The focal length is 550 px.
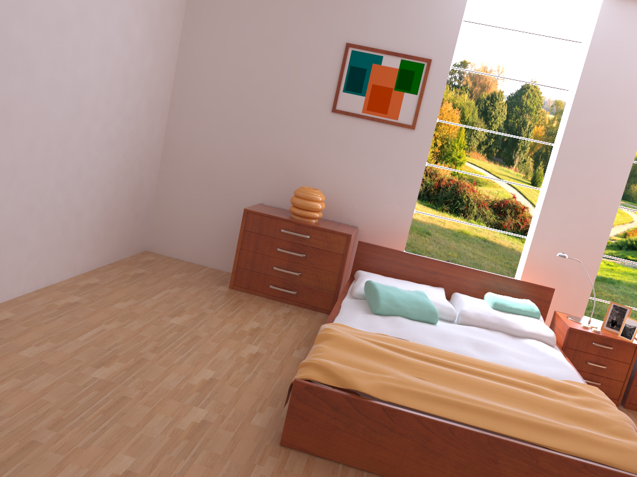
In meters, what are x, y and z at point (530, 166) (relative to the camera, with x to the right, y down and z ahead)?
(2.30, -0.79, 5.98)

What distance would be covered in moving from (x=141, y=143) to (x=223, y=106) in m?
0.70

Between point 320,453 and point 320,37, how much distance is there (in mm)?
3060

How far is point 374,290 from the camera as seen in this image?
10.9ft

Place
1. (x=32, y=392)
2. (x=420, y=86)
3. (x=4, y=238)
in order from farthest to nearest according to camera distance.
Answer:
(x=420, y=86), (x=4, y=238), (x=32, y=392)

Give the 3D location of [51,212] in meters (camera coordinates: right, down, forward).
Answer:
(-1.58, -0.16, 3.27)

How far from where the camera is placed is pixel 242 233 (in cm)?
406

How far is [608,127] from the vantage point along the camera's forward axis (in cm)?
390

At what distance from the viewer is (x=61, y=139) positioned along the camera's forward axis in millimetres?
3195

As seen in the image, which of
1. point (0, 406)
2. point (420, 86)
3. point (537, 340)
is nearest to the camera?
point (0, 406)

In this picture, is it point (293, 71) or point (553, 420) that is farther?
point (293, 71)

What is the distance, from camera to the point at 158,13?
155 inches

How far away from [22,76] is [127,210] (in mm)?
1524

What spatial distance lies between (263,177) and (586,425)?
2.89 metres

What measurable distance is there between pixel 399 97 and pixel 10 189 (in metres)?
2.65

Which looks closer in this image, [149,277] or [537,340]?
[537,340]

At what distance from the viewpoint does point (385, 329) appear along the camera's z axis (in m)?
3.02

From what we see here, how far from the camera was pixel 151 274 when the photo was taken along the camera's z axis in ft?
13.3

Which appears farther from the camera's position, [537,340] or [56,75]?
[537,340]

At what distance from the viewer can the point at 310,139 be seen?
4279mm

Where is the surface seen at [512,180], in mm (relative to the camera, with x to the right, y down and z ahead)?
(2127, -638, 6055)

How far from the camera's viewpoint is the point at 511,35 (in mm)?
5840

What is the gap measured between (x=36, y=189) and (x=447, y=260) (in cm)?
447
